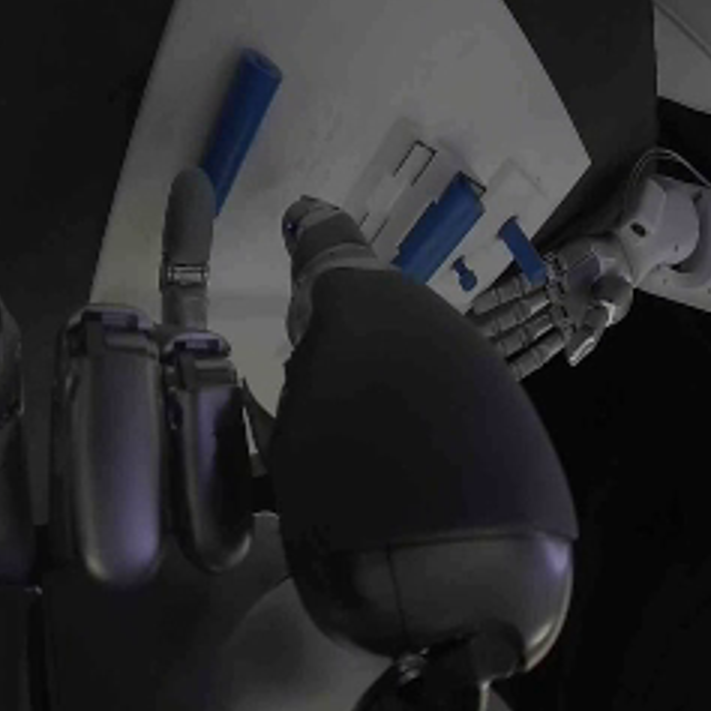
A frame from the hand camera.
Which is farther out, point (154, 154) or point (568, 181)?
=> point (568, 181)
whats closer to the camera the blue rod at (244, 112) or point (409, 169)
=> the blue rod at (244, 112)
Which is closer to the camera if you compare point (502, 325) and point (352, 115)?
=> point (352, 115)
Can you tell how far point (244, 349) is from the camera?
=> 23.3 cm
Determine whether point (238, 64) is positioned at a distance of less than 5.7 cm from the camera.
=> no
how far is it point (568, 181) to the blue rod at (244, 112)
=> 35.6 cm
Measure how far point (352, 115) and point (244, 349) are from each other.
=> 12.6 cm
